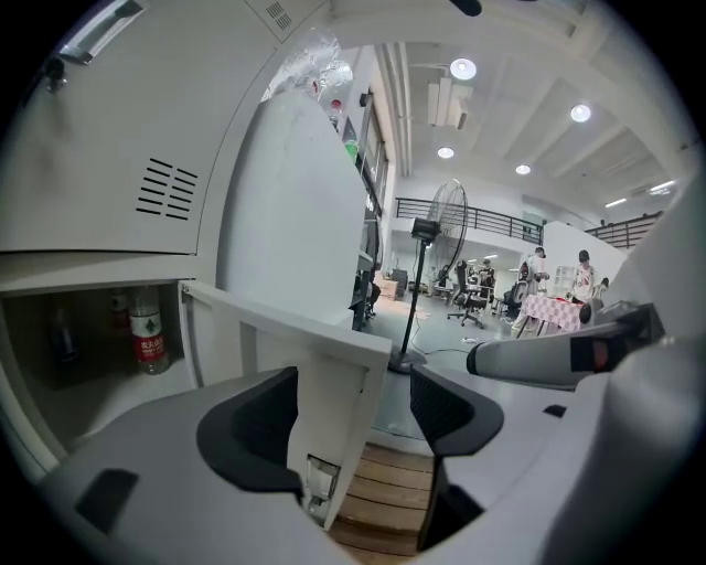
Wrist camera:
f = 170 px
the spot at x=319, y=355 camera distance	4.0 inches.
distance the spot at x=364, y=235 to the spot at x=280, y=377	73.1 inches.
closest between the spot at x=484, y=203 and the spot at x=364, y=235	The spot at x=364, y=235.
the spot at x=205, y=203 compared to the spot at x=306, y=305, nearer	The spot at x=205, y=203.
